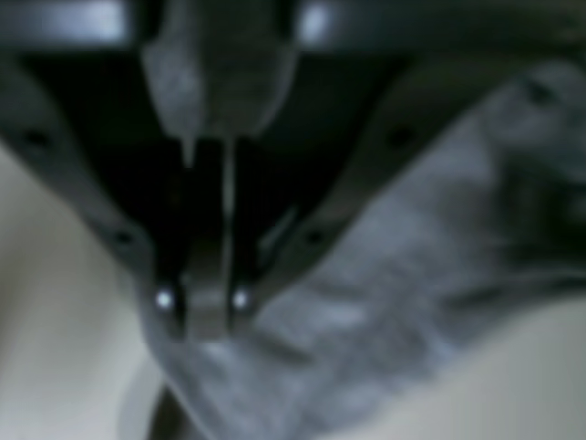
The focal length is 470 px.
**Question:** What's the distance from my viewpoint to the spot at pixel (178, 426)?
**Answer:** 7.6 inches

**Question:** What is the depth value of the spot at pixel (149, 345)?
**Answer:** 7.2 inches

**Question:** Say the depth of the spot at pixel (534, 352).
**Answer:** 11.0 inches

**Question:** Farther one, the spot at pixel (440, 159) or the spot at pixel (528, 427)?
**Answer:** The spot at pixel (528, 427)

**Question:** Please report the distance between the lens and the spot at pixel (509, 340).
**Answer:** 10.7 inches

**Question:** Give the depth of the spot at pixel (462, 417) relative to the camera.
**Answer:** 10.3 inches

**Question:** Could you work out the distance between the spot at pixel (440, 159) and the spot at pixel (509, 340)?
**Answer:** 4.2 inches

